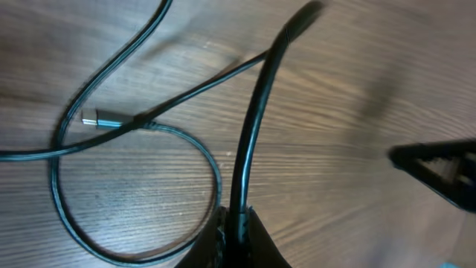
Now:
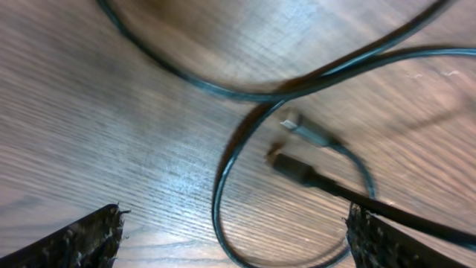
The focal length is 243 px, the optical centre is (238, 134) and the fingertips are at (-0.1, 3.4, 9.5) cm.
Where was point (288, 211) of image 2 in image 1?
[147, 196]
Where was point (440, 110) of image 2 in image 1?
[216, 72]
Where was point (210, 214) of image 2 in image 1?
[68, 234]
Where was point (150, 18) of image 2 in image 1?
out of view
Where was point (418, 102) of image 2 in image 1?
[197, 71]
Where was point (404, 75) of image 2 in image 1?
[173, 55]
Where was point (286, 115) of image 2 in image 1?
[82, 115]
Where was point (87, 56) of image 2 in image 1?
out of view
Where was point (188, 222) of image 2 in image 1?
[51, 252]
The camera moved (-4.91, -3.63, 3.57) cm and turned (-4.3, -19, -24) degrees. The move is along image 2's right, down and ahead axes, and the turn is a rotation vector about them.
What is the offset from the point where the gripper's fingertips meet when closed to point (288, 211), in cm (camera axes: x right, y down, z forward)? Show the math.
In image 1: (147, 196)
Lens distortion: small
With the camera's turn undone = (147, 196) rotated by (4.3, 19, 24) degrees = (218, 151)
Disparity in x = 218 - 288 = -70 px
Pixels from centre = 218 - 238 = -20 px
Depth = (focal length · move right - pixels from centre · move ahead) / disparity = (243 · (-4.91) - (-20) · 3.57) / (-70) = (-1193.13 - (-71.4)) / (-70) = -1121.73 / (-70) = 16.0 cm
Right of the camera = (x - centre x) · depth / focal length = (288 - 238) · 16.0 / 243 = 3.3 cm
Down from the camera = (y - centre y) · depth / focal length = (211 - 134) · 16.0 / 243 = 5.1 cm
Offset = (right, down, depth) - fingertips = (3.3, 5.1, 16.0) - (-0.1, 3.4, 9.5) = (3.4, 1.7, 6.5) cm
Between the fingers? no
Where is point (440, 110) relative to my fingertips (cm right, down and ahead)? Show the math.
In image 1: (216, 72)
Lens distortion: small
With the camera's turn undone = (216, 72) rotated by (4.3, 19, 24) degrees = (329, 63)
Disparity in x = 329 - 440 = -111 px
Pixels from centre = 329 - 238 = 91 px
Depth = (focal length · move right - pixels from centre · move ahead) / disparity = (243 · (-4.91) - 91 · 3.57) / (-111) = (-1193.13 - 324.87) / (-111) = -1518 / (-111) = 13.7 cm
Right of the camera ≈ 11.6 cm
Down from the camera ≈ -1.4 cm
Offset = (right, down, depth) - fingertips = (11.6, -1.4, 13.7) - (-0.1, 3.4, 9.5) = (11.7, -4.8, 4.2) cm
Between the fingers? no
